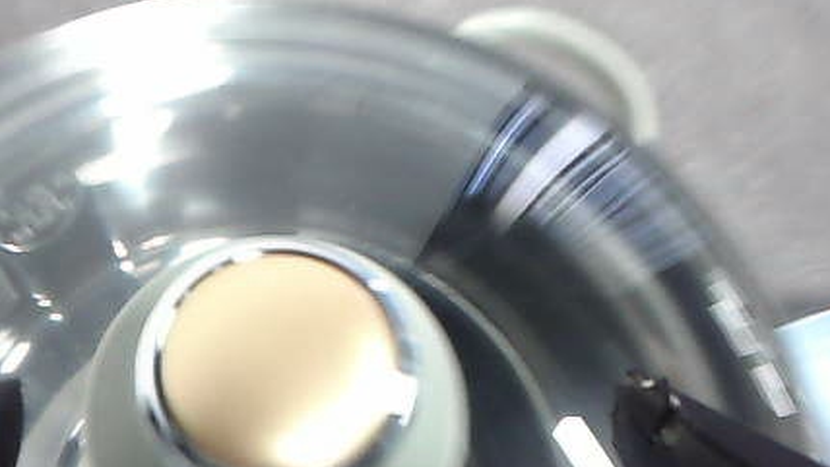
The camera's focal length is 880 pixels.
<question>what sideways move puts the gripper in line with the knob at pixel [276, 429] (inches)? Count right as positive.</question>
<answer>-0.3</answer>
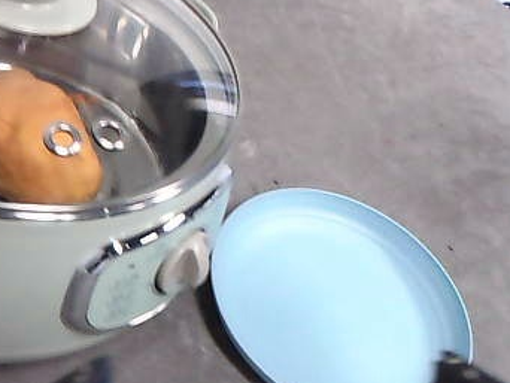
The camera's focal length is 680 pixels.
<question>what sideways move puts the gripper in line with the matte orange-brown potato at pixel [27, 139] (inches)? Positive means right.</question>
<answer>-5.1</answer>
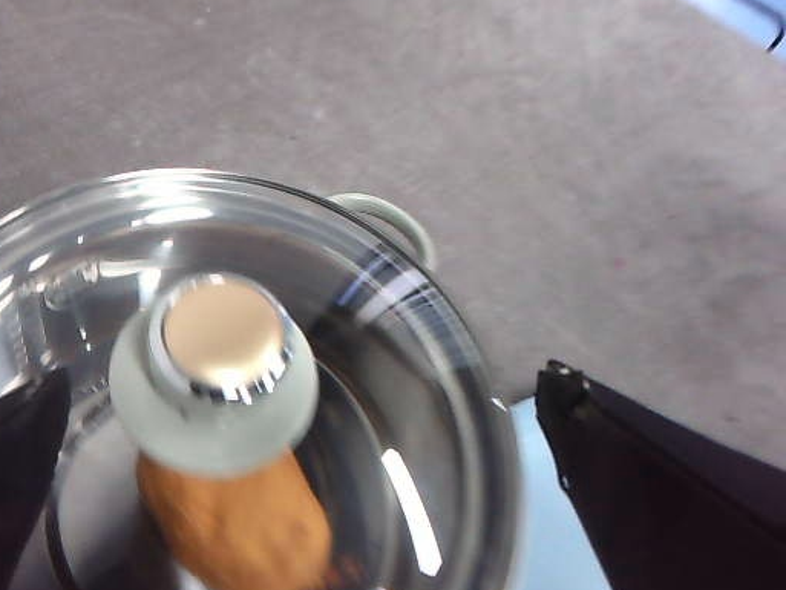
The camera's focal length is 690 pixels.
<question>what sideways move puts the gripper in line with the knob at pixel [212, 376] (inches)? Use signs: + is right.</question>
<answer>-1.2</answer>
